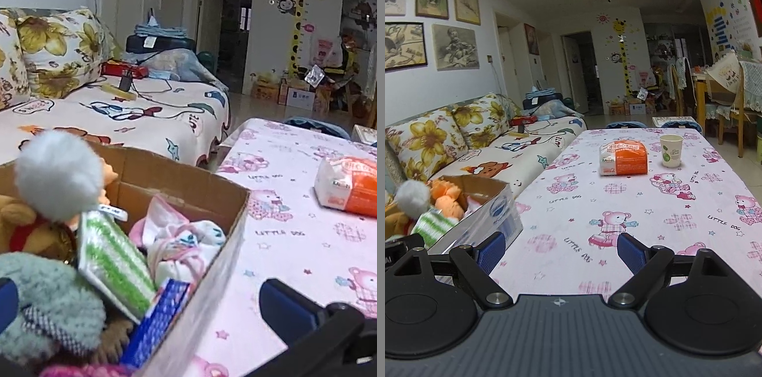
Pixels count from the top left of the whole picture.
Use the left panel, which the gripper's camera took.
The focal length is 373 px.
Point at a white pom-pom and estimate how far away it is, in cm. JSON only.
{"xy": [53, 169], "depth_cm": 23.7}
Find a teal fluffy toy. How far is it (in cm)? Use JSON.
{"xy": [39, 293], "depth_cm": 19.0}
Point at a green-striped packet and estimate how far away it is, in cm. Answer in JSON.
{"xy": [113, 263], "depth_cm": 22.6}
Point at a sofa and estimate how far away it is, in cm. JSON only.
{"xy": [92, 114], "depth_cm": 118.7}
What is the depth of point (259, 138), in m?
0.809
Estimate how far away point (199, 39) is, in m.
4.002
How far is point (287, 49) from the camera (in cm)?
353.1
